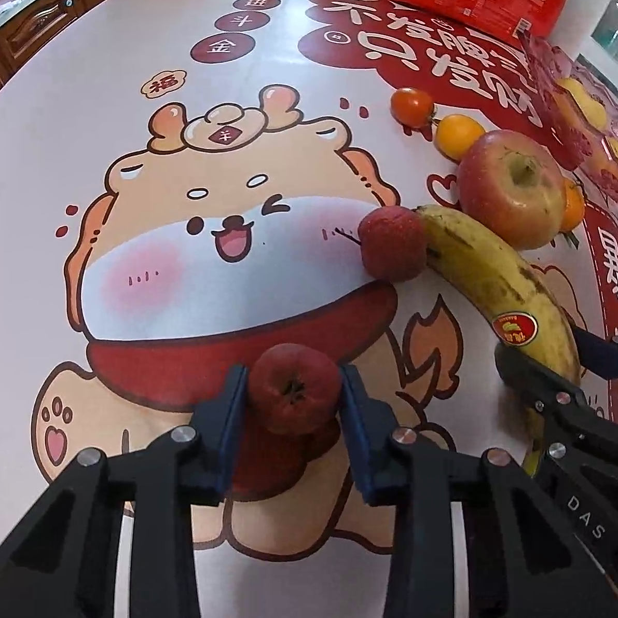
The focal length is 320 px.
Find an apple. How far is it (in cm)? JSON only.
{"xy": [294, 384], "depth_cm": 10.1}
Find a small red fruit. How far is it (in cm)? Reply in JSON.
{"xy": [392, 234], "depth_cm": 12.0}
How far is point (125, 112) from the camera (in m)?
0.176
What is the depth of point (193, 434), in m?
0.078
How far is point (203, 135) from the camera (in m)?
0.169
